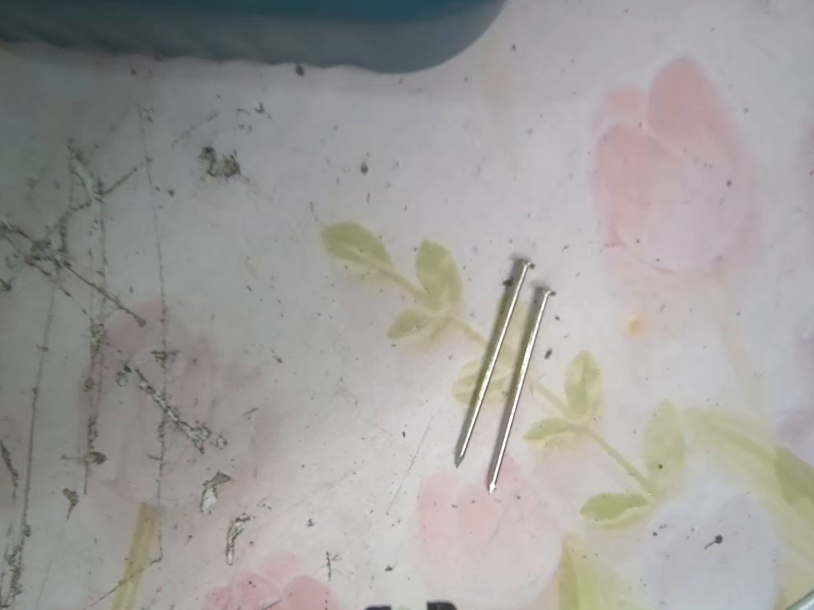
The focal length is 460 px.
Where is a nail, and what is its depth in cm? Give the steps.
Location: (543, 291)
Edge pixels: (487, 485), (545, 289)
Size in pixels = √((545 - 487)² + (485 - 289)²) = 204 px
Real size ≈ 7.2 cm
Depth = focal length · real size / size in pixels = 460 · 7.2 / 204 = 16.2 cm
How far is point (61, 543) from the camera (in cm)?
17.9
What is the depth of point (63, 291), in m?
0.16
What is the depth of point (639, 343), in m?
0.17
